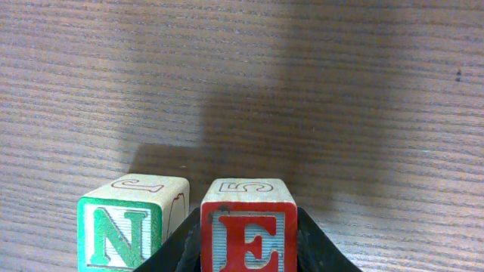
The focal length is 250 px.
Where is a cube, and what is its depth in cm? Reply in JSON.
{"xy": [249, 208], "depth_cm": 7.5}
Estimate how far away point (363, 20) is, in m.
0.096
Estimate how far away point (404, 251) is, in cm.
10.5
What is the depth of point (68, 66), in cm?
10.7
